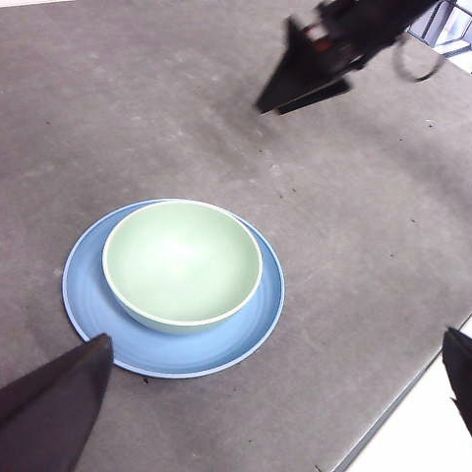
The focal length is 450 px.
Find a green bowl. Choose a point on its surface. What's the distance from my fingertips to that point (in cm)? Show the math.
Where the fingertips would meet: pixel (283, 343), depth ≈ 12.3 cm
Green bowl: pixel (181, 263), depth ≈ 44.9 cm
Forward = object depth - fingertip depth = 44.9 - 12.3 = 32.6 cm
Right of the fingertips ≈ -10.0 cm
Down from the fingertips ≈ -0.3 cm
Straight-line distance = sqrt(forward^2 + right^2 + down^2) = sqrt(32.6^2 + (-10.0)^2 + (-0.3)^2) = 34.1 cm
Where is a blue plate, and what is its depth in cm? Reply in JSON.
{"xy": [150, 353], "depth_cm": 38.3}
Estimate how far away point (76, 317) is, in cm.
38.1
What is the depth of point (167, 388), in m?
0.37
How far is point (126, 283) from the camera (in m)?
0.40
